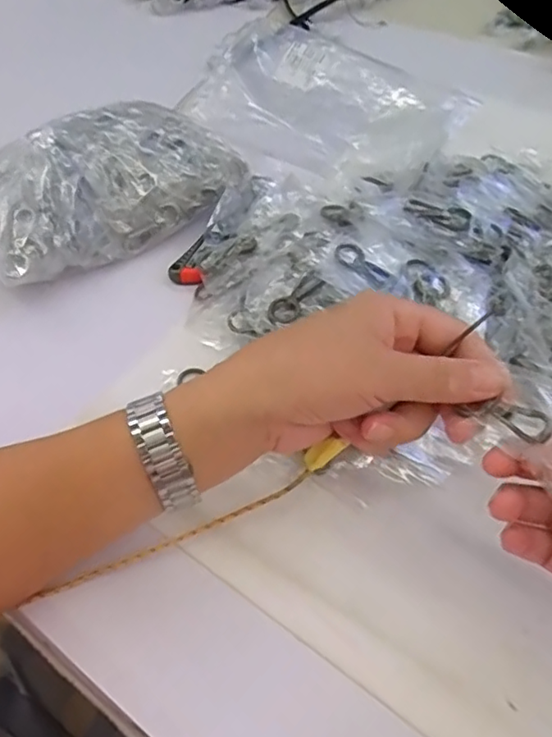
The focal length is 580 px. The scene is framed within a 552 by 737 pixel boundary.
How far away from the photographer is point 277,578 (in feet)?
1.118

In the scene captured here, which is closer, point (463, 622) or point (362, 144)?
point (463, 622)

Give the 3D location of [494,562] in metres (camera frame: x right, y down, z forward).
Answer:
(0.122, 0.111, 0.362)

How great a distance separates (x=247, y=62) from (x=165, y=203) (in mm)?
277

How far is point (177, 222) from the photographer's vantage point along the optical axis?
1.689 feet

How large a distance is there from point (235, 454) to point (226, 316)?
0.162 metres

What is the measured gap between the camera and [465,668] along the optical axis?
0.326 metres

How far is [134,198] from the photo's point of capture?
0.482 m

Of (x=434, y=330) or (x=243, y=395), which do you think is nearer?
(x=243, y=395)

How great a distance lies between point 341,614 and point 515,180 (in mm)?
399

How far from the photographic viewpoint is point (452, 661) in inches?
12.91

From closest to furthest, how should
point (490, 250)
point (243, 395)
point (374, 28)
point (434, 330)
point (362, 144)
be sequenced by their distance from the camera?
point (243, 395) < point (434, 330) < point (490, 250) < point (362, 144) < point (374, 28)

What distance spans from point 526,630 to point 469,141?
458mm

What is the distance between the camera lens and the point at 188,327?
46.4 cm

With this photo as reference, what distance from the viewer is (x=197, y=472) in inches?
12.19

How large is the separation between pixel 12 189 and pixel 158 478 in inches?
11.57

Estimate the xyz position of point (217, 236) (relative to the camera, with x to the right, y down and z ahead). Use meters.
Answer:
(-0.053, -0.115, 0.498)

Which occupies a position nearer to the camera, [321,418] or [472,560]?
[321,418]

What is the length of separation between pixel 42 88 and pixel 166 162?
819 millimetres

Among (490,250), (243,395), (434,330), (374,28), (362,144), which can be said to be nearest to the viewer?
(243,395)

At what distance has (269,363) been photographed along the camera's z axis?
11.64 inches

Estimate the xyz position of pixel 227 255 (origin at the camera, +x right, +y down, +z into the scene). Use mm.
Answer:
(-42, -93, 475)

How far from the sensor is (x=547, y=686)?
322 mm
